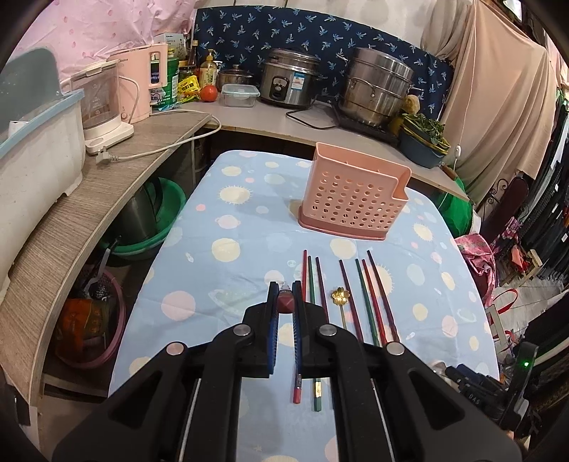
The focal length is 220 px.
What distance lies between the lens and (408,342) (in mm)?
268

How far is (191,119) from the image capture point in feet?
1.735

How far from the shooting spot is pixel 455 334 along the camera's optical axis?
10.93 inches

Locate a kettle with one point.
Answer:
[103,103]

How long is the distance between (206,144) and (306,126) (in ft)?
1.248

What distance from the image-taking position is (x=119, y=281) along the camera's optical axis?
0.491 metres

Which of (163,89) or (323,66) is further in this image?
(323,66)

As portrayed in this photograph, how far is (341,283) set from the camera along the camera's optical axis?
331mm

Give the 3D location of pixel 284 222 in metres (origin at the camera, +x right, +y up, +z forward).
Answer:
(-0.002, 0.015, 0.403)

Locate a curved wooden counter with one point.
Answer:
(71, 220)

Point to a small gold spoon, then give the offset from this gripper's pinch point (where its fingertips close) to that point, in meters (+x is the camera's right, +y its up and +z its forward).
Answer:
[340,297], offset (0.082, -0.064, 0.175)

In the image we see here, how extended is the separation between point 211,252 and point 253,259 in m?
0.067

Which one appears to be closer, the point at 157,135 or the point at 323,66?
the point at 157,135

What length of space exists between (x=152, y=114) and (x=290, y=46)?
77.3 cm

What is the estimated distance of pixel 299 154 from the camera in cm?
67.8

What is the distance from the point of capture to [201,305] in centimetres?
26.4

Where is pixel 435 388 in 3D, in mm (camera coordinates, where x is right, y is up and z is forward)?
(47, -49, 42)

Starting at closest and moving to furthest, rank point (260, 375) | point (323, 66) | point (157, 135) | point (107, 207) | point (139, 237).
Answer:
point (260, 375) → point (107, 207) → point (157, 135) → point (139, 237) → point (323, 66)

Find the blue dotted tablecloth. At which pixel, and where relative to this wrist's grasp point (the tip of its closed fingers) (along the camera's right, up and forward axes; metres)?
[228, 227], offset (-0.098, 0.039, 0.237)

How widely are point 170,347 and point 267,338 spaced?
37 mm

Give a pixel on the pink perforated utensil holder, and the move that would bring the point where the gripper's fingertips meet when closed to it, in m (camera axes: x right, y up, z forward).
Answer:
(352, 199), offset (0.111, 0.086, 0.217)

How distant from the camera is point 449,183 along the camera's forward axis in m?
0.729

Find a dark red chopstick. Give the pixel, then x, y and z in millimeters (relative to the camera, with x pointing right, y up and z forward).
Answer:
[285, 301], at (0, -38, 113)
